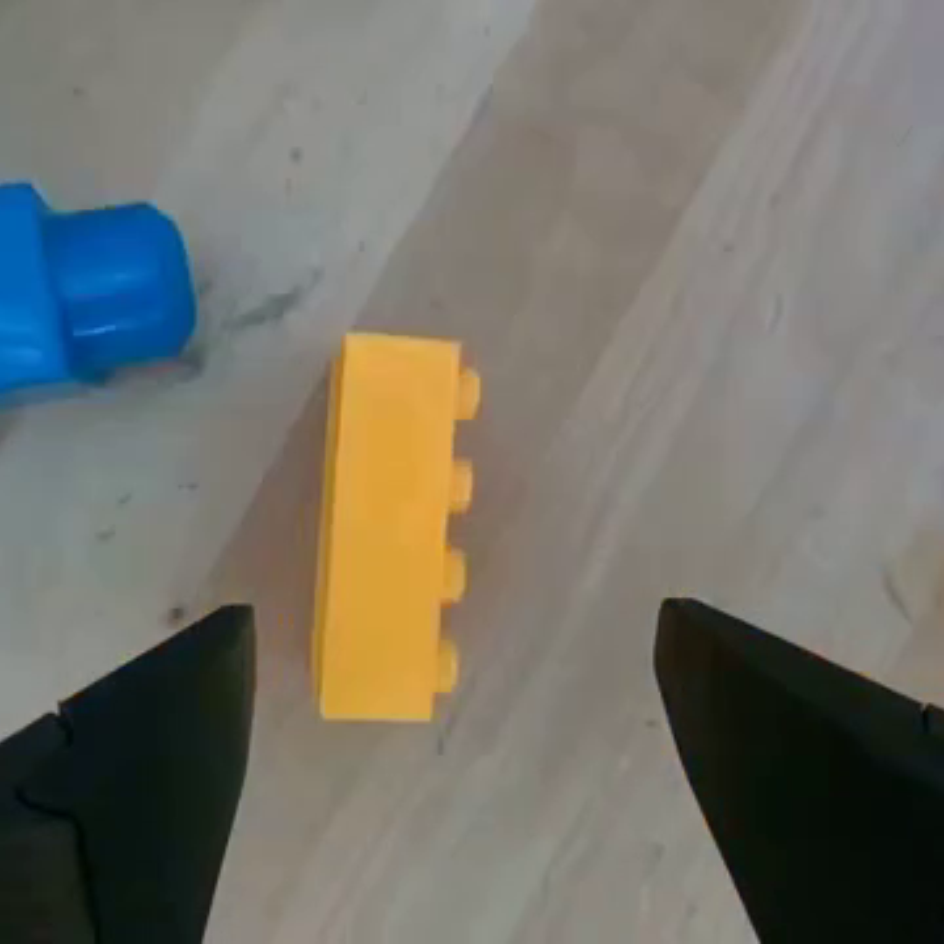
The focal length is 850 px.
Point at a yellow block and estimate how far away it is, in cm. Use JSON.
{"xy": [389, 562], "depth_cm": 14.0}
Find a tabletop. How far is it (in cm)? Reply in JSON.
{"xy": [787, 313], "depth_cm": 17.9}
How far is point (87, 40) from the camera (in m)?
0.160
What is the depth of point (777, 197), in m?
0.177
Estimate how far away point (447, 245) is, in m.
0.170
